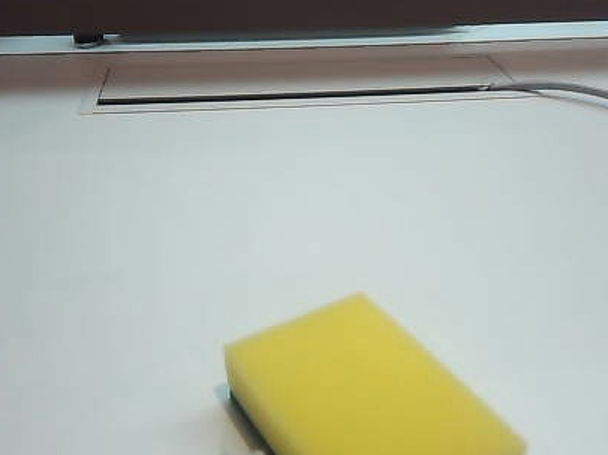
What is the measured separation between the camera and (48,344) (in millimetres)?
330

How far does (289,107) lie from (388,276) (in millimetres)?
248

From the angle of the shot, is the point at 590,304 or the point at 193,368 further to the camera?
the point at 590,304

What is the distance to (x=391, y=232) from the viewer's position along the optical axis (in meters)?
0.415

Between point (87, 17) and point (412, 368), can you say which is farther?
point (87, 17)

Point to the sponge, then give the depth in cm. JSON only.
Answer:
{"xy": [372, 425], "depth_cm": 25.0}

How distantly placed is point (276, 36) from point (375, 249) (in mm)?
372

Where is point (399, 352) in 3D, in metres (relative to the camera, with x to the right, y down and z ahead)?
(0.040, 0.052, 0.283)

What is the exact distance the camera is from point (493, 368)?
0.319 m

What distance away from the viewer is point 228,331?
33.9 centimetres

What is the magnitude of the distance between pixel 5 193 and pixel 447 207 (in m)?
0.291

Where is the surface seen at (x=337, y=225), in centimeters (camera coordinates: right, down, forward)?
(2.1, -0.1, 42.3)

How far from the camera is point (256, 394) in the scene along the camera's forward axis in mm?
265

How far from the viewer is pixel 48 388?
1.006 ft

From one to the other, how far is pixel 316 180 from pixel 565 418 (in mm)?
234

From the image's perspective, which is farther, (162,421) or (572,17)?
(572,17)

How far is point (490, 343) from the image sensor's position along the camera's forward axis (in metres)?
0.333

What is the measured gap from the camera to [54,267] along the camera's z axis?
0.383 m
